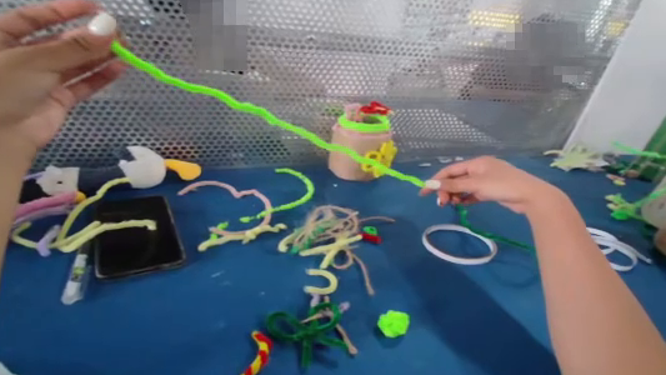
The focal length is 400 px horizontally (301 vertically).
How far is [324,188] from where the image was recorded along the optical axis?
59.2 centimetres

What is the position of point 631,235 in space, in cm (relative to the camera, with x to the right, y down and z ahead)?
(42.1, 8.9, 54.1)

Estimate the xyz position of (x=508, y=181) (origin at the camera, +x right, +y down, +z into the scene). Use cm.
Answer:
(17.3, -0.8, 38.2)

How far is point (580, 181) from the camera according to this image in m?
0.737

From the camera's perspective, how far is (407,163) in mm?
727

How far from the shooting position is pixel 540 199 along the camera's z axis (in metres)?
0.358

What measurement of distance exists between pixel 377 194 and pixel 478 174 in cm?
20.0

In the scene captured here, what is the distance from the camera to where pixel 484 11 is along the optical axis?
2.464 meters

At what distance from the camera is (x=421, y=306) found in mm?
365

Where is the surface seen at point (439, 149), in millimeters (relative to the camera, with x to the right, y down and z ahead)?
(222, -106, 813)

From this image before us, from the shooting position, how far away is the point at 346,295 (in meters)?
0.371

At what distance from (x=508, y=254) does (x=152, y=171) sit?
18.74 inches

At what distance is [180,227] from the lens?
45.9cm

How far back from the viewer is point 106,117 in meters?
0.657
